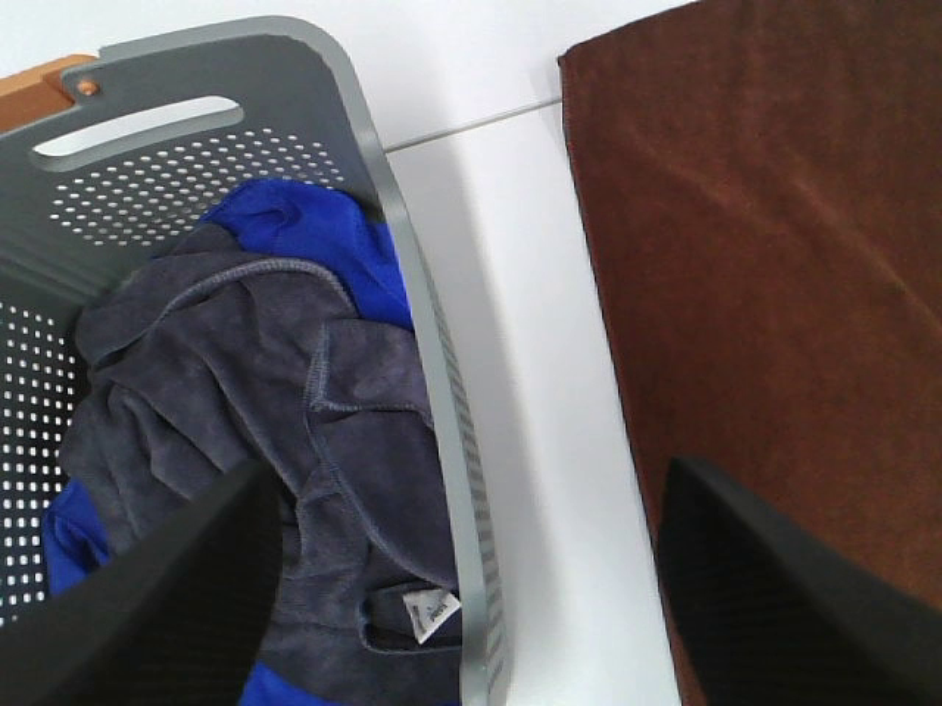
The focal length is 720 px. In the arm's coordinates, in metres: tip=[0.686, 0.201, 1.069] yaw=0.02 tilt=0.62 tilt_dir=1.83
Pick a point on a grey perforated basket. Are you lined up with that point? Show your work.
Grey perforated basket: pixel (86, 214)
Going straight down, the gripper lands at: (547, 498)
Offset right in the picture ≈ -0.266 m
Offset up in the picture ≈ 0.162 m
Picture right, in the arm's axes = (cos(yaw), sin(yaw)) = (cos(0.02), sin(0.02)) = (1.000, 0.020)
Picture up, in the arm's axes = (-sin(yaw), cos(yaw)) = (-0.020, 1.000)
Move = offset right × picture right + offset up × picture up = -0.266 × (1.000, 0.020) + 0.162 × (-0.020, 1.000) = (-0.269, 0.157) m
Target = tip + move = (0.686, 0.201) + (-0.269, 0.157) = (0.417, 0.358) m
Length of the move = √((-0.269)² + 0.157²) = 0.311 m
Lined up (within 0.02 m)? 0.311 ≥ 0.02, so no
